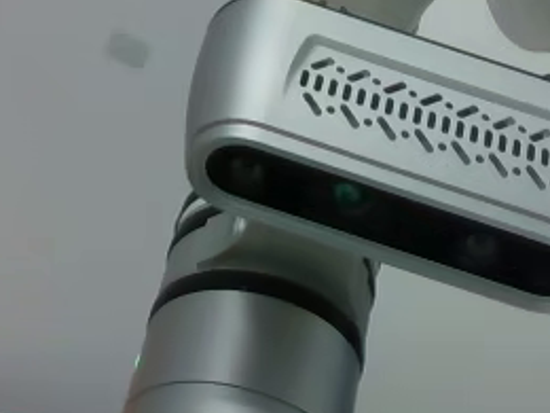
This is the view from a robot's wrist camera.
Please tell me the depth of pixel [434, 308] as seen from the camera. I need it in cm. 286.8cm, roughly.
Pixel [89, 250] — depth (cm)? That's 92.7cm.
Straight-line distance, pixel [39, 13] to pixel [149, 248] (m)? Just about 0.186m.
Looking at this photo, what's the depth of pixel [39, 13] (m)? About 0.914m.
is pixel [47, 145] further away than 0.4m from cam yes
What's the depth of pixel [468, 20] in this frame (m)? I'd say 2.719m.
